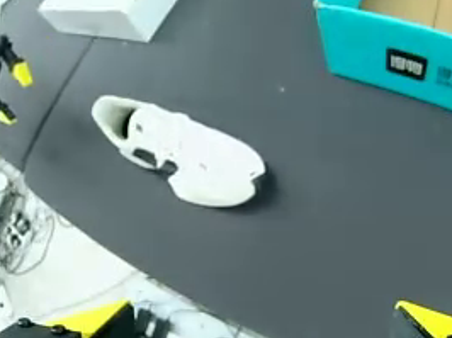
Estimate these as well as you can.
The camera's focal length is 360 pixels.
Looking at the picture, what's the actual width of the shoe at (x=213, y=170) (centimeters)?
8.9 cm

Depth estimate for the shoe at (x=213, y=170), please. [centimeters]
47.7 cm

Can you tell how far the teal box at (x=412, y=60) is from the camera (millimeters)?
425 mm

